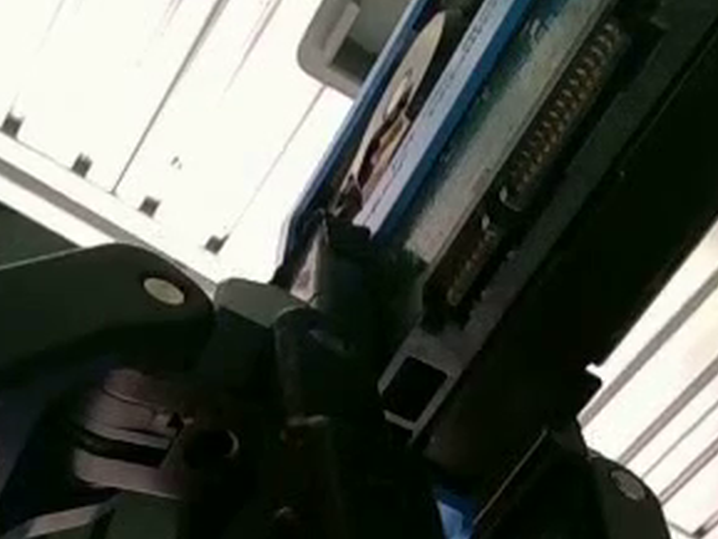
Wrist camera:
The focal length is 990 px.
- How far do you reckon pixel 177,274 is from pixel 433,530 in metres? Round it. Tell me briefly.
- The distance from pixel 177,274 to pixel 433,530 is 0.05 m.
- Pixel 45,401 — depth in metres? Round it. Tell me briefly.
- Relative to the camera, pixel 45,401 sits at a depth of 0.09 m.
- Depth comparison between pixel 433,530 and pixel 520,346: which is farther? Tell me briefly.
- Between pixel 433,530 and pixel 520,346, the one lying at greater depth is pixel 520,346.
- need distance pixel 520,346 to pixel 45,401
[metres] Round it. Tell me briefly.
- Between pixel 520,346 and pixel 45,401, the distance is 0.06 m.
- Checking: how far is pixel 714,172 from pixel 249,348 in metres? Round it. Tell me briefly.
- Measured point to point, pixel 714,172 and pixel 249,348 are 0.06 m apart.
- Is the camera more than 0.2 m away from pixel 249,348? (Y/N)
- N
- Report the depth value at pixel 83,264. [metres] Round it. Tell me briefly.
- From the viewpoint of this photo, pixel 83,264 is 0.11 m away.
